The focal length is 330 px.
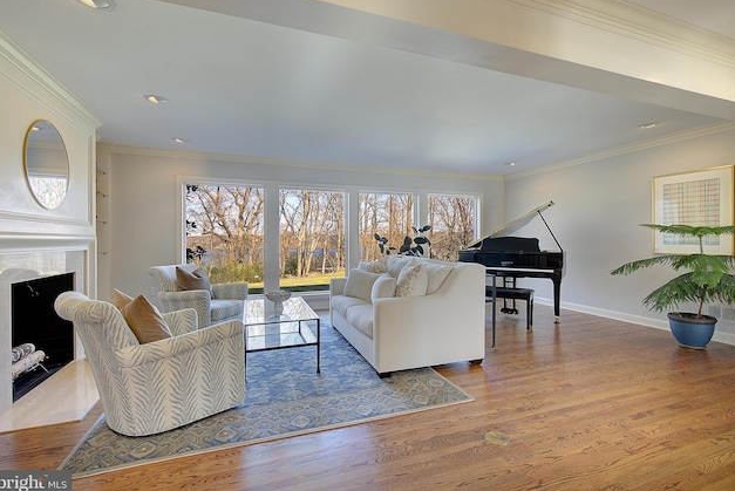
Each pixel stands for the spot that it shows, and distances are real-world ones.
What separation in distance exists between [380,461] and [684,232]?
12.9 feet

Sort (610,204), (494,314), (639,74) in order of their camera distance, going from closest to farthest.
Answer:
(639,74)
(494,314)
(610,204)

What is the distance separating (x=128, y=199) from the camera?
4.56 metres

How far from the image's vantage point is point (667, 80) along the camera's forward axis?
205 cm

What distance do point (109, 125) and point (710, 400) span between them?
6.12 meters

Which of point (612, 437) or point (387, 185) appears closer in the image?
point (612, 437)

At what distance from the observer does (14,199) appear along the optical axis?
2324 millimetres

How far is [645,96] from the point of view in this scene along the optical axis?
2238 mm

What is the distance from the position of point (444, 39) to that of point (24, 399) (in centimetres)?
383

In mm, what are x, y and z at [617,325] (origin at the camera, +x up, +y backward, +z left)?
(-1088, -4485, -3404)

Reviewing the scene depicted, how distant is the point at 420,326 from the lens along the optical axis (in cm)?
288

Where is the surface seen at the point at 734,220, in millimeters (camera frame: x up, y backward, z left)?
(273, -3664, -4074)

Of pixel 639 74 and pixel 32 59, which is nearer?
pixel 639 74

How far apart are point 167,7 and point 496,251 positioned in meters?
4.62

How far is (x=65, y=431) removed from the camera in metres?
2.07

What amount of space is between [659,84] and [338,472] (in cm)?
296

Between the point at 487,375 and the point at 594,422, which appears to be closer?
the point at 594,422

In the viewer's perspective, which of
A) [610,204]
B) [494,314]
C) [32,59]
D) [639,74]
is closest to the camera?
[639,74]

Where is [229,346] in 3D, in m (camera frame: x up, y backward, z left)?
(-0.69, -2.23, 0.95)

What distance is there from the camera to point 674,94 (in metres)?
2.18

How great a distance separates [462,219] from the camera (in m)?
6.70

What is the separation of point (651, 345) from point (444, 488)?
11.5ft

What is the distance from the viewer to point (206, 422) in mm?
2128
